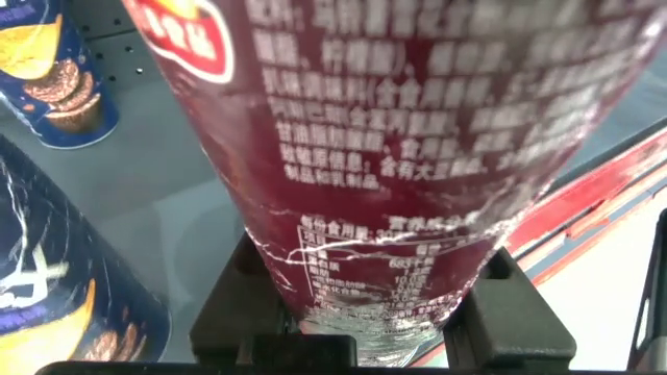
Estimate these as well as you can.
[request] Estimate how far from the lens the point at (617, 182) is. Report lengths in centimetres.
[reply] around 34.6 cm
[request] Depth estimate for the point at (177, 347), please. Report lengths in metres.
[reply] around 0.197 m
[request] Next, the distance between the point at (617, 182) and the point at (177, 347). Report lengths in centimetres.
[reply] around 42.3 cm
